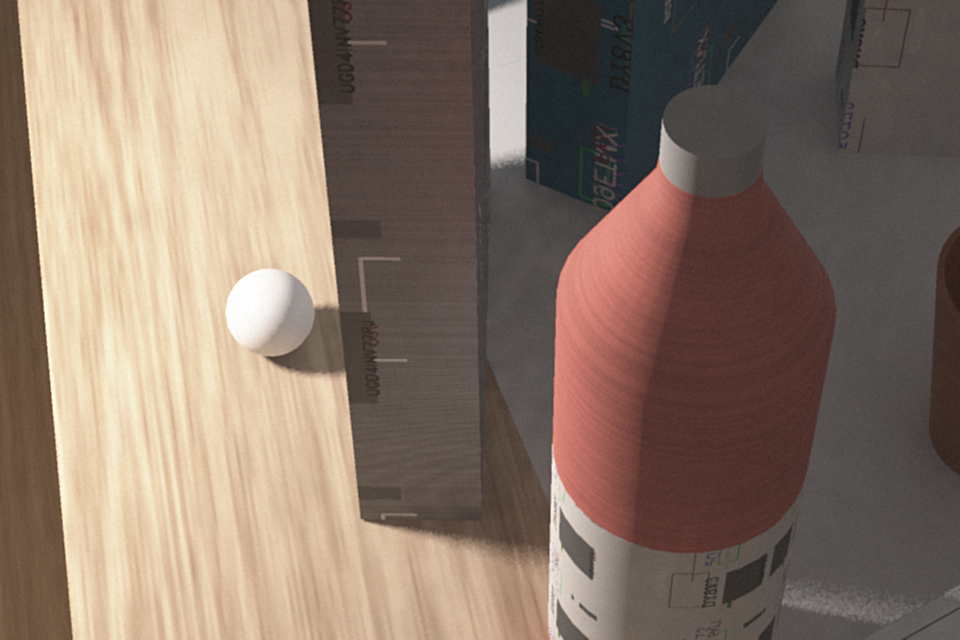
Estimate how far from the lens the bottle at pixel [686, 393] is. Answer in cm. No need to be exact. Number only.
60
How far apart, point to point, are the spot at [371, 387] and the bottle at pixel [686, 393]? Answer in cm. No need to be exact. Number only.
21
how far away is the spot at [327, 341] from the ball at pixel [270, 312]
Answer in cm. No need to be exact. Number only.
4
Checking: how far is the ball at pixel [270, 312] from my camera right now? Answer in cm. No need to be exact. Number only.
89
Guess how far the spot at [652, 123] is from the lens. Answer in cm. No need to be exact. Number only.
96
